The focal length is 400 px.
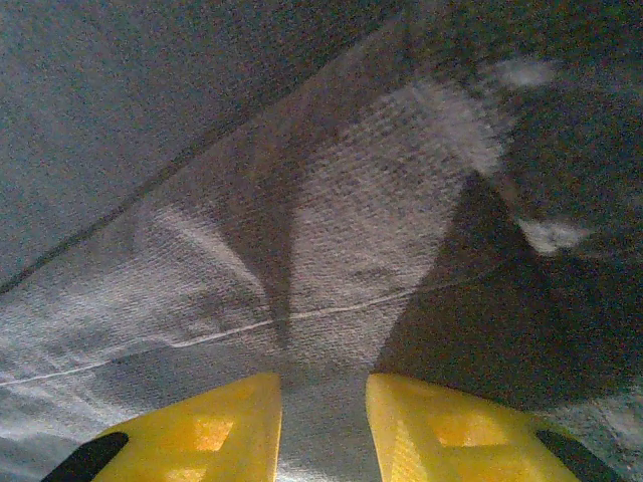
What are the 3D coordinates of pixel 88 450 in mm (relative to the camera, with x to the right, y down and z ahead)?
(-35, 31, 59)

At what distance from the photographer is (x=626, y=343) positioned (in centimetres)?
6.4

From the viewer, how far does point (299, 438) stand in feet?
0.351

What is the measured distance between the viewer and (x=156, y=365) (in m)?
0.117

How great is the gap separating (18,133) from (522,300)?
0.383 feet

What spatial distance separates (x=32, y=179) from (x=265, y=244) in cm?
6.7

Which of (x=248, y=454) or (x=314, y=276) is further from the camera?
(x=314, y=276)

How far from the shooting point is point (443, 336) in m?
0.076

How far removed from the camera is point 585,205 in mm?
58

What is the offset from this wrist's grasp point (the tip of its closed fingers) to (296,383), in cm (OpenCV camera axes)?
(-0.8, -0.1, 0.4)

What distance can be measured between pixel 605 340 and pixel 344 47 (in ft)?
0.210

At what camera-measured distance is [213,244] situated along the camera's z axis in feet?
0.283

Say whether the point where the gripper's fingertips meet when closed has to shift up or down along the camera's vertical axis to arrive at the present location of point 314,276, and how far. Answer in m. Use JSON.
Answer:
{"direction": "up", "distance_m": 0.028}

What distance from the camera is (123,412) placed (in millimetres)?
138

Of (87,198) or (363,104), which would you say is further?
(87,198)

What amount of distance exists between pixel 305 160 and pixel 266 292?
3.2cm

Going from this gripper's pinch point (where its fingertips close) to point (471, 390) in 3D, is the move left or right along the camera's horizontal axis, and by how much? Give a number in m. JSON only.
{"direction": "right", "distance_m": 0.028}

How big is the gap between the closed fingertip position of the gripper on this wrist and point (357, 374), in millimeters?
10

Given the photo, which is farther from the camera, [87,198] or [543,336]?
[87,198]

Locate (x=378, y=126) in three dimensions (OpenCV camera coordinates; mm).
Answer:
(9, -19, 64)

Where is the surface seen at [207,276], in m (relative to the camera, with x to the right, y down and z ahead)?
(-0.026, 0.007, 0.092)

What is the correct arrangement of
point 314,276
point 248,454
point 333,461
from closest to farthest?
point 248,454, point 314,276, point 333,461

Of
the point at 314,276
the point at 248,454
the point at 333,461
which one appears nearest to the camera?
the point at 248,454

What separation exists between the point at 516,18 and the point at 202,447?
8.4 cm

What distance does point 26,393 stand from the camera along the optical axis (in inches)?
6.24

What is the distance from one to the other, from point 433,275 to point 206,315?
0.186ft

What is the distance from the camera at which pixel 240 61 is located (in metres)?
0.067
